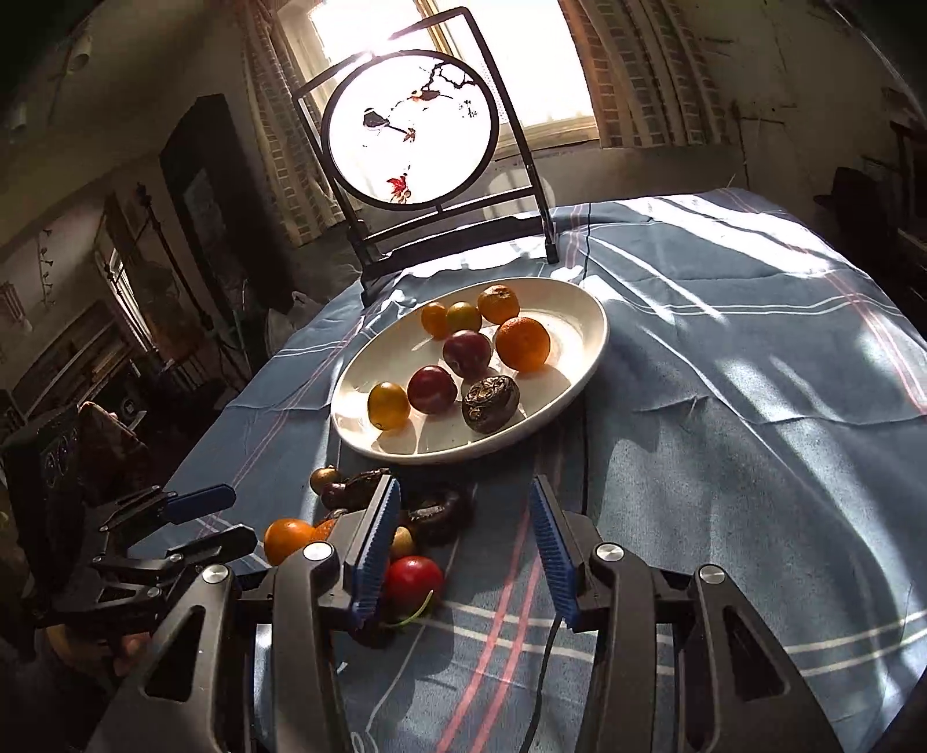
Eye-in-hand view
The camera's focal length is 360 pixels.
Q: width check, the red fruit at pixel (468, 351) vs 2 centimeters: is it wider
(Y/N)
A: Y
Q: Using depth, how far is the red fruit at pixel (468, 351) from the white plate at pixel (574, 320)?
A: Looks like 10.5 centimeters.
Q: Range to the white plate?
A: 31.2 centimeters from the camera.
